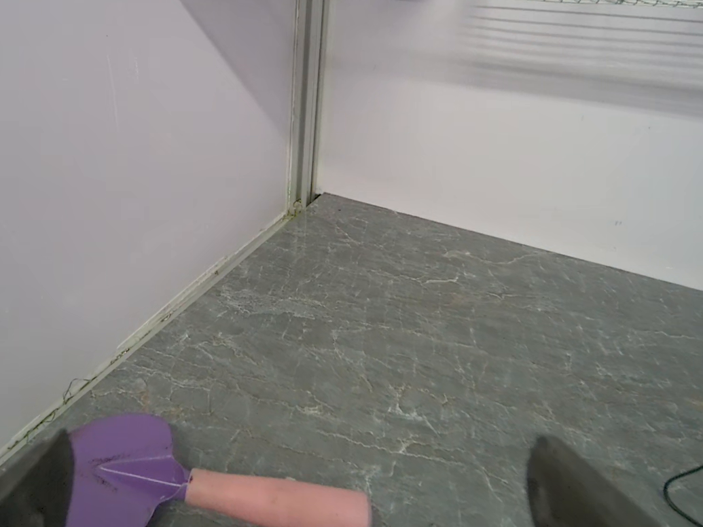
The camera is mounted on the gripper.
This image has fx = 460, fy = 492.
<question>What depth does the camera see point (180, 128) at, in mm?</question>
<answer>Approx. 424 millimetres.</answer>
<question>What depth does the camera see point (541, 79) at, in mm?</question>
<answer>Approx. 544 millimetres.</answer>
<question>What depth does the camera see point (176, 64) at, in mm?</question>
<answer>Approx. 396 millimetres.</answer>
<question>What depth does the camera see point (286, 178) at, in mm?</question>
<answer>Approx. 662 millimetres.</answer>
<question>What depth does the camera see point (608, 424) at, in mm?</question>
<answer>Approx. 378 millimetres.</answer>
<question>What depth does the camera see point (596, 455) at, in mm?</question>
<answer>Approx. 353 millimetres.</answer>
